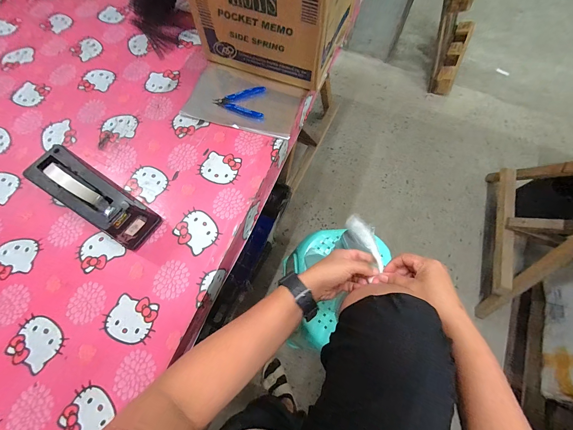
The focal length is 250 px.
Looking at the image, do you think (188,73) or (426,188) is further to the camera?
(426,188)

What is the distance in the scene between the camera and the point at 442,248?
1312mm

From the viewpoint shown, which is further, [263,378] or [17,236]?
[263,378]

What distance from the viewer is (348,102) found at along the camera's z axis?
1.668m

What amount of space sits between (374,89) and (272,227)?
130.2 cm

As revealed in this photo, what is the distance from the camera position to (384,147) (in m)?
1.536

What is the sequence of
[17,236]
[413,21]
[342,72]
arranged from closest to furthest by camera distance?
[17,236] < [342,72] < [413,21]

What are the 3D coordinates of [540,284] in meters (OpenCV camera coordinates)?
(1.072, 0.292, 1.061)

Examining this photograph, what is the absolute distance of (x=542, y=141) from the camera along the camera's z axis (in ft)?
4.980

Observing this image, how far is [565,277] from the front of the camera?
0.990 m

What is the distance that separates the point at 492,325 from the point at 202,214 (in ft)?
4.601

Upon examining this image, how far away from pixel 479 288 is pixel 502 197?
449 millimetres

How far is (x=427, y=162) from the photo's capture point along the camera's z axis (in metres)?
1.500

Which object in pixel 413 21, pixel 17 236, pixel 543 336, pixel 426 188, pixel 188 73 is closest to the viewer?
pixel 17 236

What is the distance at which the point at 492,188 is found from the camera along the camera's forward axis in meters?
1.413

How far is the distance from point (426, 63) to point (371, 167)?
1088mm

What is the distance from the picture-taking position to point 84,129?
566mm

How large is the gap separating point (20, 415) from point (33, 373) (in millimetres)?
56

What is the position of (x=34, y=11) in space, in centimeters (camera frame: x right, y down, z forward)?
(-71.8, -58.1, 71.7)

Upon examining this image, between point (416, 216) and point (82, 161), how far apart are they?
1.423m

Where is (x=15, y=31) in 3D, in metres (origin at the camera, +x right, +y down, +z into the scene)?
(-0.747, -0.506, 0.693)

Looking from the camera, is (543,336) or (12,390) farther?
(543,336)

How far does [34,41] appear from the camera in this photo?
2.228 feet
